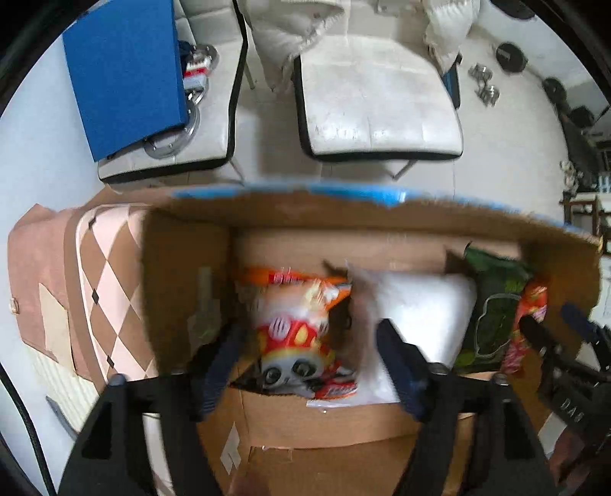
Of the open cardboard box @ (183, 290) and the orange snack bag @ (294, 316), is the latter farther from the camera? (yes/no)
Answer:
yes
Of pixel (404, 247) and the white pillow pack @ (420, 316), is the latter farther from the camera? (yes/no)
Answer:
no
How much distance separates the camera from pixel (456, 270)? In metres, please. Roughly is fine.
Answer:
0.17
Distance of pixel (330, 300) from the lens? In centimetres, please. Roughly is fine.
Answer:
13
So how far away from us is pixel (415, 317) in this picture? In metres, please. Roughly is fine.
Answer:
0.12
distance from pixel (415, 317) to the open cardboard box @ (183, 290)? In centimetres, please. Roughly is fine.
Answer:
12
